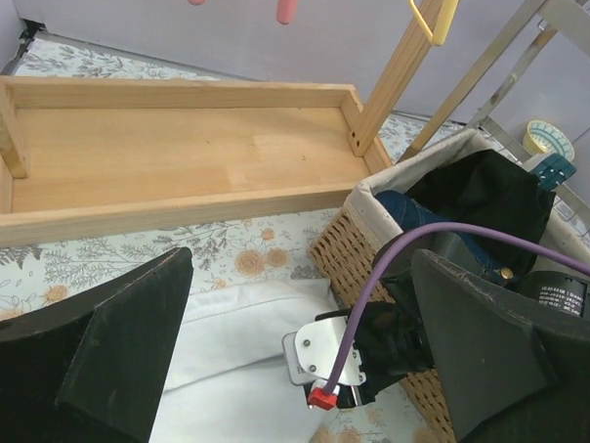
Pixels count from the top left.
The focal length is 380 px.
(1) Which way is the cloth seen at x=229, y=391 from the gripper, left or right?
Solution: Left.
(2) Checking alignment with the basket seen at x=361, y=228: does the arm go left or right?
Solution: Right.
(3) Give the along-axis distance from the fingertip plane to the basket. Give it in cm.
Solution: ~19.1 cm.
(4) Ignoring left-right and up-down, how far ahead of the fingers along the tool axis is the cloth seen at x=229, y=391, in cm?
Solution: ~4.1 cm.
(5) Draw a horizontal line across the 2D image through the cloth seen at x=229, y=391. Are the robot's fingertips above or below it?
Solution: Above.
